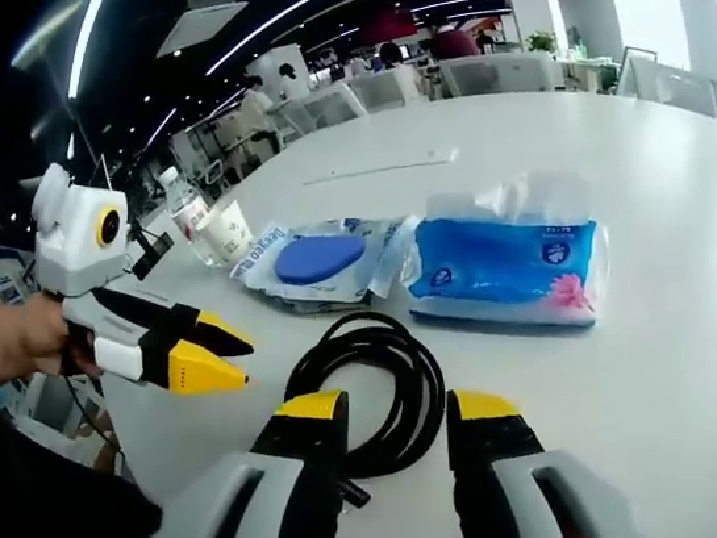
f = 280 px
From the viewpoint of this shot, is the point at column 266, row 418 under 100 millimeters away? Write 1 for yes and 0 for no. 0
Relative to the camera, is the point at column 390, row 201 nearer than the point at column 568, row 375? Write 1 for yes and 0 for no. 0
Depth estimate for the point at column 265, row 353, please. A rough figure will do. 254 millimeters
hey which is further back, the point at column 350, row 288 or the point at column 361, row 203 The point at column 361, row 203
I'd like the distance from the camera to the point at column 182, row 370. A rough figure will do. 130 millimeters
